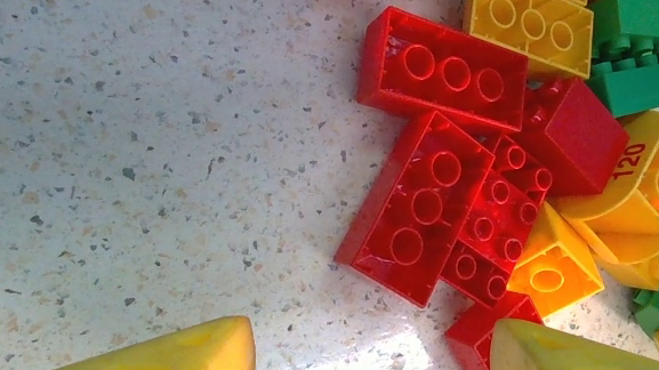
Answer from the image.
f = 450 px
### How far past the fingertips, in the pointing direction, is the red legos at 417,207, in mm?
73 mm

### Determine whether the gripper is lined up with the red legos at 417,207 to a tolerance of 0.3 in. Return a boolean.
false

